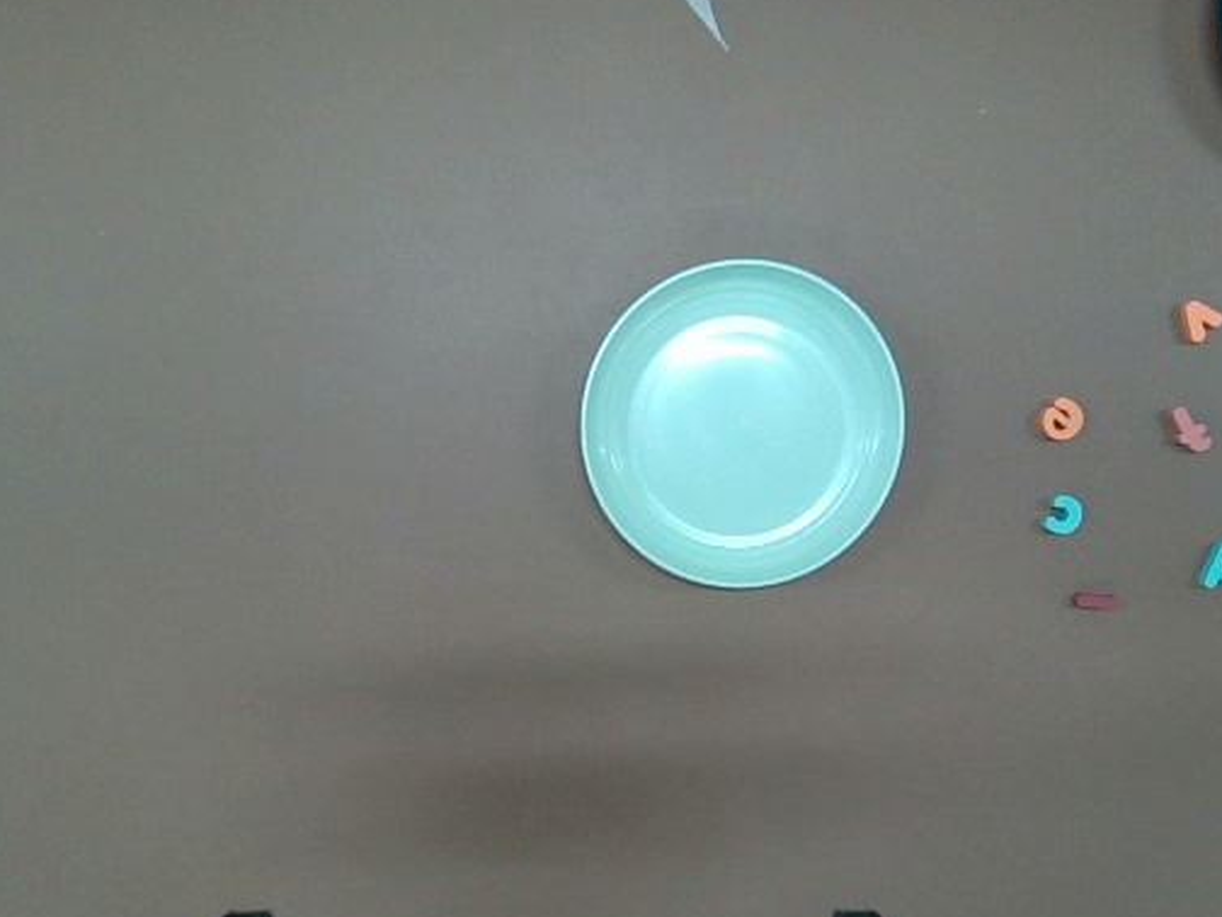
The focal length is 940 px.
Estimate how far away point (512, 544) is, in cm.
60.4
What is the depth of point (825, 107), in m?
0.565
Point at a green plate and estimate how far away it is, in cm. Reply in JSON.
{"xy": [745, 401], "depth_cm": 58.6}
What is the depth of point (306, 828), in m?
0.632
